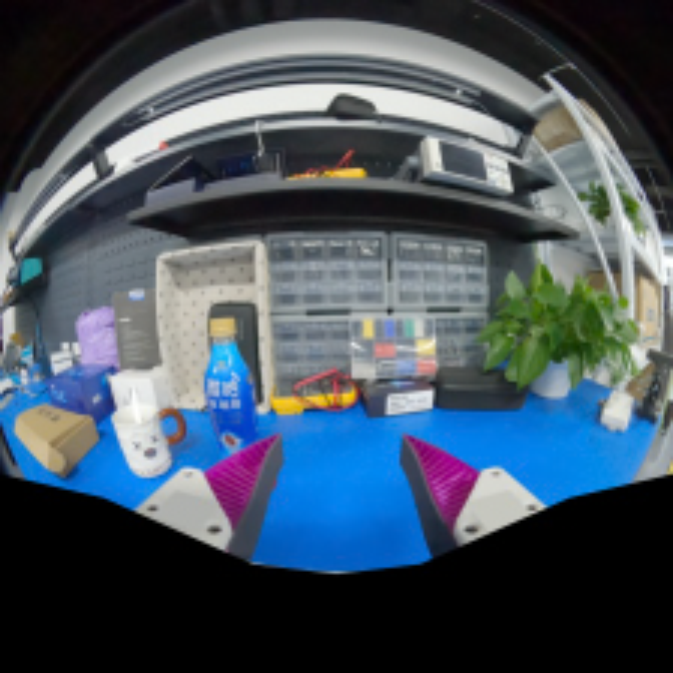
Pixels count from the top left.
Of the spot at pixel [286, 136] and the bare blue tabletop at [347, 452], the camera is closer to the bare blue tabletop at [347, 452].
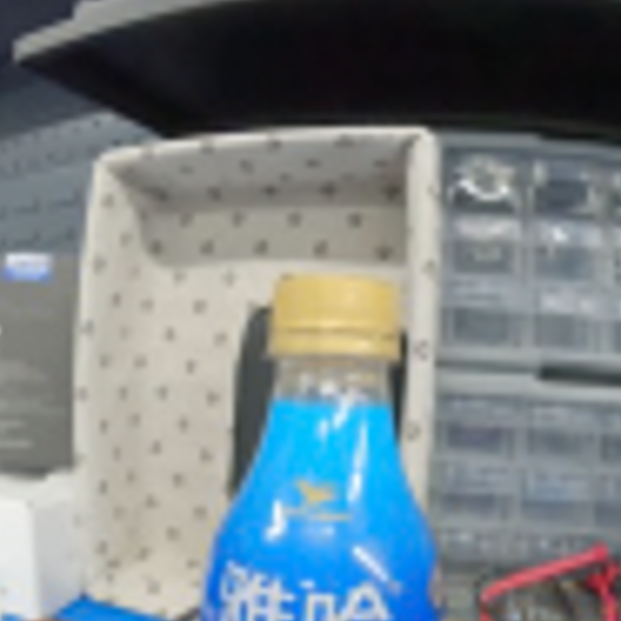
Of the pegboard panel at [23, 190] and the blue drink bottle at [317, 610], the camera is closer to the blue drink bottle.
